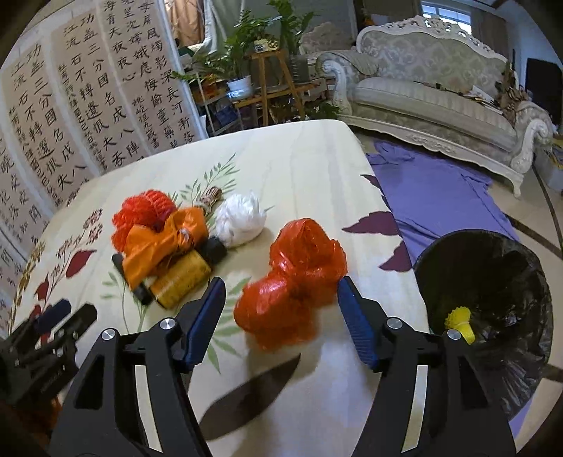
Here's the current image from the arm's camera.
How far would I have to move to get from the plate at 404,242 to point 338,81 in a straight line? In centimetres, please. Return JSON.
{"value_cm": null}
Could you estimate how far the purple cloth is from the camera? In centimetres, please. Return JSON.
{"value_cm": 99.5}
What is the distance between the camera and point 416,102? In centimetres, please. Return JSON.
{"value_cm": 105.8}
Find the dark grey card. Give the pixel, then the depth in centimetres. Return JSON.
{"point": null, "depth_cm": null}
